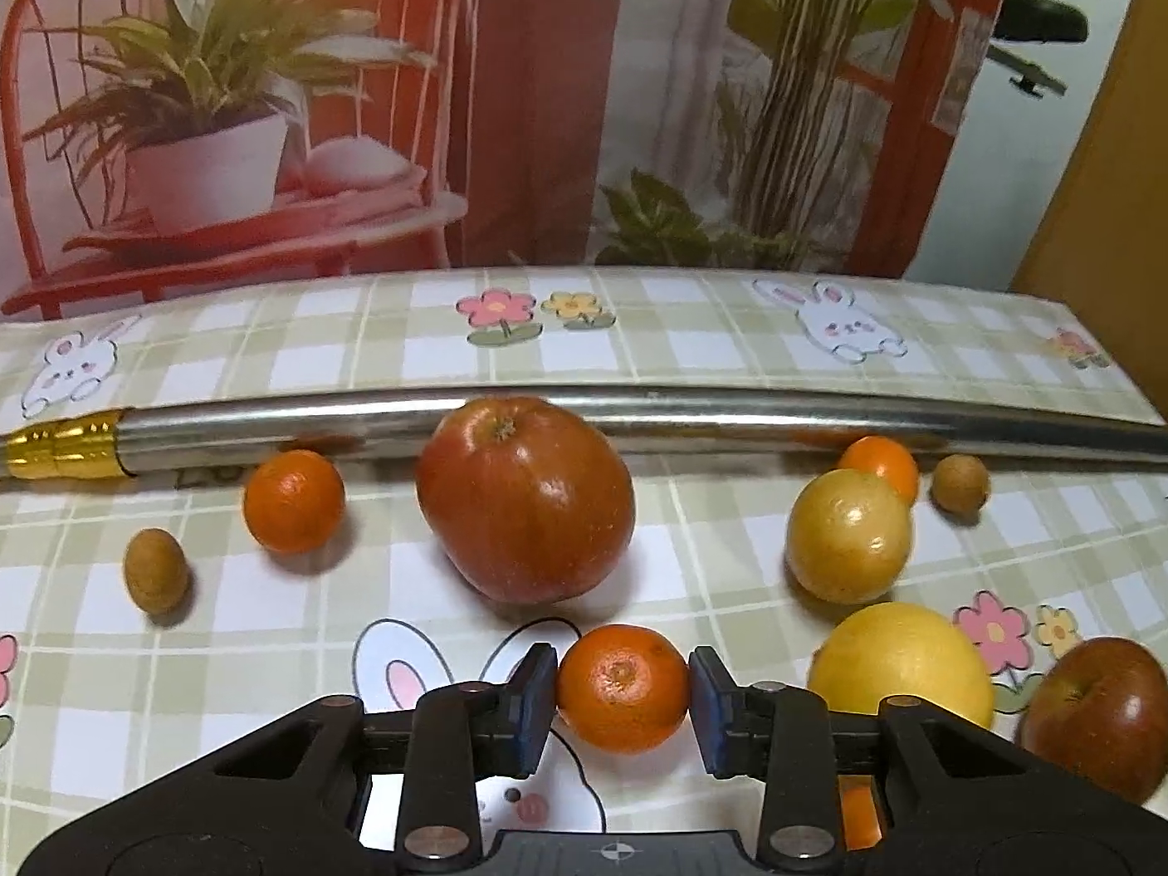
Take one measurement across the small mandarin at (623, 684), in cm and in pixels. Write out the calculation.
Real size ≈ 3.2 cm
Edge pixels: (623, 624), (623, 754)
Size in the image = 754 - 624 = 130 px
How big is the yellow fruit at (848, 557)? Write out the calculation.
Real size ≈ 4.6 cm
Edge pixels: (845, 606), (854, 469)
Size in the image = √((854 - 845)² + (606 - 469)²) = 137 px
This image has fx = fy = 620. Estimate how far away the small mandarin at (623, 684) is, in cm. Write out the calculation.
Distance = focal length · real size / size in the image = 620 · 3.2 / 130 = 15.3 cm
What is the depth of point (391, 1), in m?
0.304
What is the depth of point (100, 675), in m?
0.151
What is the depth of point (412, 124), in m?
0.393
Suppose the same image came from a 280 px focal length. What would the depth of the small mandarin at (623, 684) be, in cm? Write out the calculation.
Distance = focal length · real size / size in the image = 280 · 3.2 / 130 = 6.9 cm
